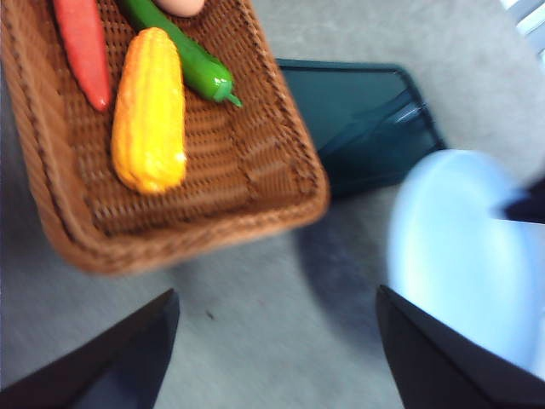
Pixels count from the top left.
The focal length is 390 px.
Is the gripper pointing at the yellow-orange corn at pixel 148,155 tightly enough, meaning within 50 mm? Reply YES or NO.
NO.
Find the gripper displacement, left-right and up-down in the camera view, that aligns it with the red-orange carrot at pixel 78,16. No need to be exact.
Left: 147 mm, up: 101 mm.
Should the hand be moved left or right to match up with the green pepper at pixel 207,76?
Left.
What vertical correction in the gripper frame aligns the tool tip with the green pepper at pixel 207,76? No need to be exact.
Up: 58 mm.
